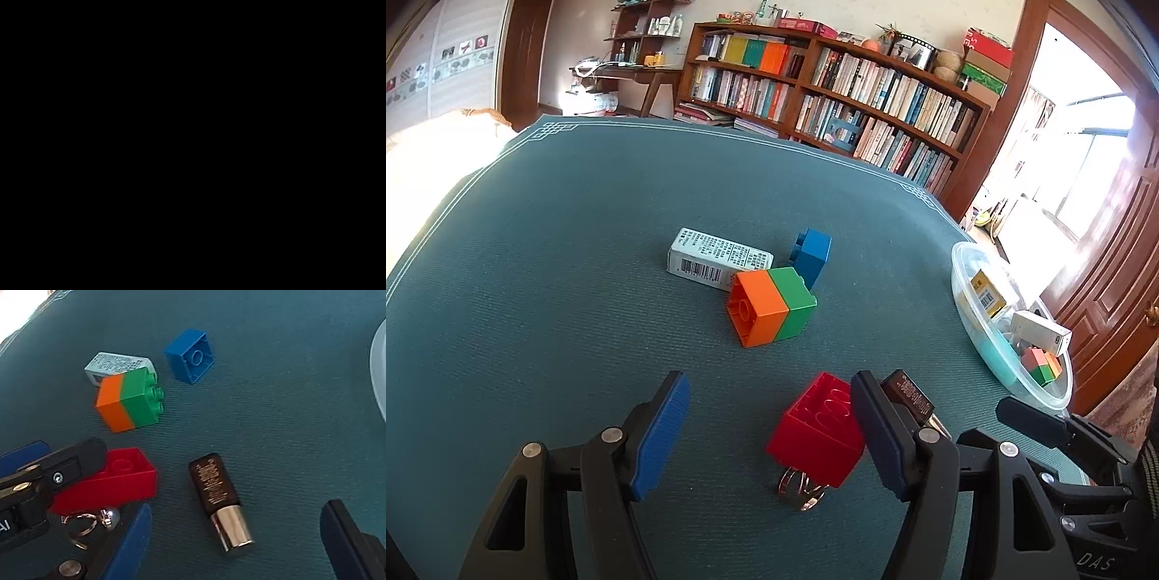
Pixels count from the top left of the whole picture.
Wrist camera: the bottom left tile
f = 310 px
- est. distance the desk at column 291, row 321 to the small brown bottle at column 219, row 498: 19.4 cm
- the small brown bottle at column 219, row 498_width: 1.9 cm
